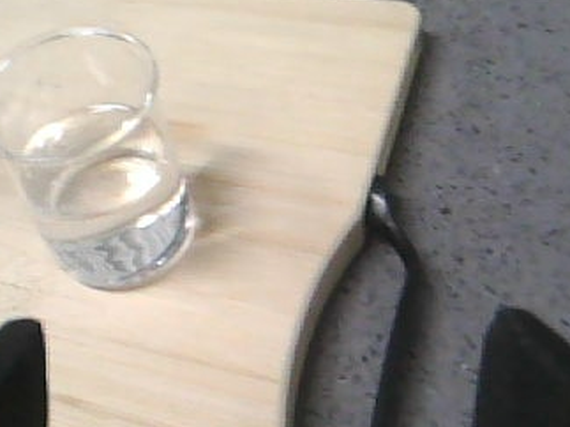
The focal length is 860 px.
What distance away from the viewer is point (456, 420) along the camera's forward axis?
0.232 meters

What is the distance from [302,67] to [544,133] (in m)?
0.085

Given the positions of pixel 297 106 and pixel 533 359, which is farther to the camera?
pixel 297 106

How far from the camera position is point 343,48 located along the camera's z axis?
303mm

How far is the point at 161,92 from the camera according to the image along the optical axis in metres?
0.299

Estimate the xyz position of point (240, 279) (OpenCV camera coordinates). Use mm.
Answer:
(-12, 18, 245)

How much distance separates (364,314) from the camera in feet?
0.835

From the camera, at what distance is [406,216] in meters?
0.276

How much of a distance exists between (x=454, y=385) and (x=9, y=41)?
20.7 centimetres

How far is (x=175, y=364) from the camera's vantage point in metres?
0.231

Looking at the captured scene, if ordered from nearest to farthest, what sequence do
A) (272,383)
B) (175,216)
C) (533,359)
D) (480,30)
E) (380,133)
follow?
1. (533,359)
2. (272,383)
3. (175,216)
4. (380,133)
5. (480,30)

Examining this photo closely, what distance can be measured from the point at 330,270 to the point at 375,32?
10.1 centimetres

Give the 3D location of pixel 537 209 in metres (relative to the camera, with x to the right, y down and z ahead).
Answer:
(0.079, -0.002, 0.273)

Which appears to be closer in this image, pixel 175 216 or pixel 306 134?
pixel 175 216

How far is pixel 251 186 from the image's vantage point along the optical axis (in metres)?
0.267

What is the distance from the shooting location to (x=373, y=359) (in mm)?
245

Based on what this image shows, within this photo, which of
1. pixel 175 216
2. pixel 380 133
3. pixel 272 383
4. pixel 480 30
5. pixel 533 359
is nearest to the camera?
pixel 533 359

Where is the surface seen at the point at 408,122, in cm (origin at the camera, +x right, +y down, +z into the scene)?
(4.3, -3.2, 30.2)

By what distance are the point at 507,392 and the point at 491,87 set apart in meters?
0.219

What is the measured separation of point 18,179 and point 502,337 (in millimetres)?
148

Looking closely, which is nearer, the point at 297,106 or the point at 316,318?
the point at 316,318

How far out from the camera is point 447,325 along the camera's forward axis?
0.250 metres

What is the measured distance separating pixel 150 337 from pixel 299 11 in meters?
0.142
